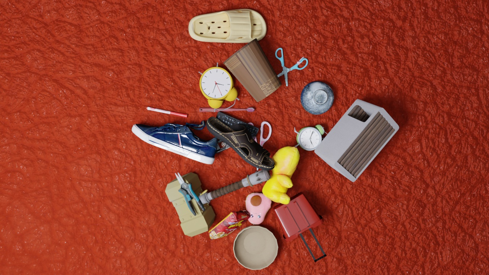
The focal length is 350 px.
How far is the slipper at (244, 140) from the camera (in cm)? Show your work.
Edges: (211, 116), (274, 167)
Real size parallel to the image plane ≈ 25.8 cm
Size in pixels = √((274 − 211)² + (167 − 116)²) = 81 px
Depth = focal length × real size / size in pixels = 350 × 25.8 / 81 = 111.5 cm
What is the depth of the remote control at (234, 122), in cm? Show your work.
Edges: (217, 113), (256, 134)
Real size parallel to the image plane ≈ 15.2 cm
Size in pixels = √((256 − 217)² + (134 − 113)²) = 44 px
Depth = focal length × real size / size in pixels = 350 × 15.2 / 44 = 120.9 cm
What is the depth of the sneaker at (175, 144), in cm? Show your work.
Edges: (134, 124), (215, 153)
Real size parallel to the image plane ≈ 28.6 cm
Size in pixels = √((215 − 134)² + (153 − 124)²) = 86 px
Depth = focal length × real size / size in pixels = 350 × 28.6 / 86 = 116.4 cm
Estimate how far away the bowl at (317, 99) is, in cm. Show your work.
Edges: (300, 97), (334, 97)
Real size parallel to the image plane ≈ 11.3 cm
Size in pixels = 334 − 300 = 34 px
Depth = focal length × real size / size in pixels = 350 × 11.3 / 34 = 116.3 cm
